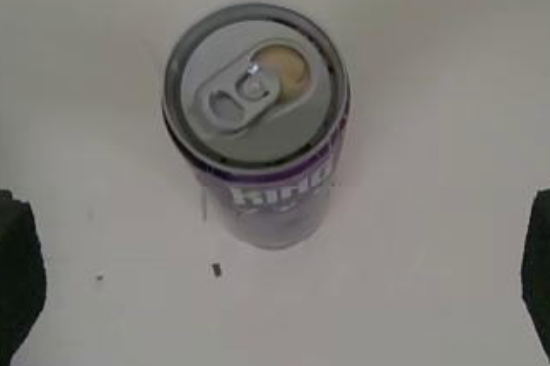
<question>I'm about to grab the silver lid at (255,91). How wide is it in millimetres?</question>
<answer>Around 44 mm, I'd say.</answer>
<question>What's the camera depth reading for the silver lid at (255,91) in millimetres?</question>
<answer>The silver lid at (255,91) sits about 194 mm away.</answer>
